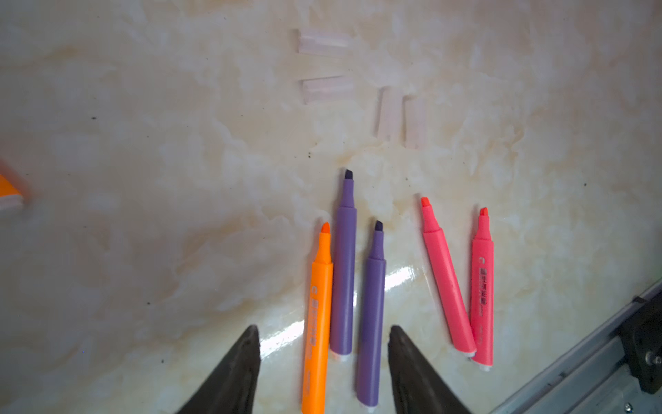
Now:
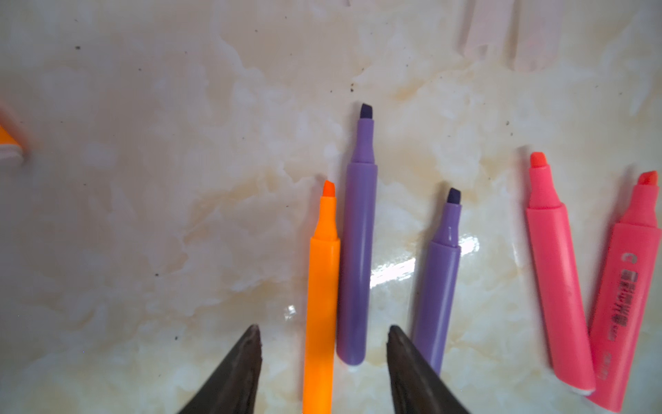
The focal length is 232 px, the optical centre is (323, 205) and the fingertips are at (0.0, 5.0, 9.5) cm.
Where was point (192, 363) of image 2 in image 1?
[178, 383]
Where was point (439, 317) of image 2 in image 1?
[376, 313]
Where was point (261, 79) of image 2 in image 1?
[245, 147]
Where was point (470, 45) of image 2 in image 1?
[380, 133]
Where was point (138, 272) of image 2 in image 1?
[132, 300]
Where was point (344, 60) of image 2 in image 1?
[303, 137]
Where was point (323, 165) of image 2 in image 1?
[290, 207]
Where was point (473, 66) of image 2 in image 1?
[383, 144]
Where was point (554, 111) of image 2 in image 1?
[431, 172]
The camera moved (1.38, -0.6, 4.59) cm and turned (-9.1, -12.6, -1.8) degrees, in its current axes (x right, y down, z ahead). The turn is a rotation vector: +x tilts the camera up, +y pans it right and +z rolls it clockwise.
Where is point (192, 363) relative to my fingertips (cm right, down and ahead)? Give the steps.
In image 1: (178, 383)
Lens distortion: small
With the camera's turn undone = (178, 383) rotated by (9.1, 12.6, 1.8) degrees = (247, 314)
Shift in x = 247 - 192 = 55 px
Pixels from centre = 247 - 323 = -76 px
Depth = (focal length * move right - pixels from centre * move ahead) / shift = (232 * 1.38 - (-76) * 4.59) / 55 = (320.16 - (-348.84)) / 55 = 669 / 55 = 12.2 cm
Right of the camera ≈ -6.9 cm
Down from the camera ≈ 7.8 cm
From the fingertips = (right, down, depth) - fingertips = (-6.9, 7.8, 12.2) - (0.0, 5.0, 9.5) = (-6.9, 2.8, 2.7) cm
Would the fingertips close on that exact spot? no
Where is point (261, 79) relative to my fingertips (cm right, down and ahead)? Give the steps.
In image 1: (245, 147)
Lens distortion: small
With the camera's turn undone = (245, 147) rotated by (9.1, 12.6, 1.8) degrees = (299, 108)
Shift in x = 299 - 261 = 38 px
Pixels from centre = 299 - 323 = -24 px
Depth = (focal length * move right - pixels from centre * move ahead) / shift = (232 * 1.38 - (-24) * 4.59) / 38 = (320.16 - (-110.16)) / 38 = 430.32 / 38 = 11.3 cm
Right of the camera ≈ -3.0 cm
Down from the camera ≈ -5.8 cm
From the fingertips = (right, down, depth) - fingertips = (-3.0, -5.8, 11.3) - (0.0, 5.0, 9.5) = (-3.0, -10.8, 1.8) cm
Would the fingertips close on that exact spot? no
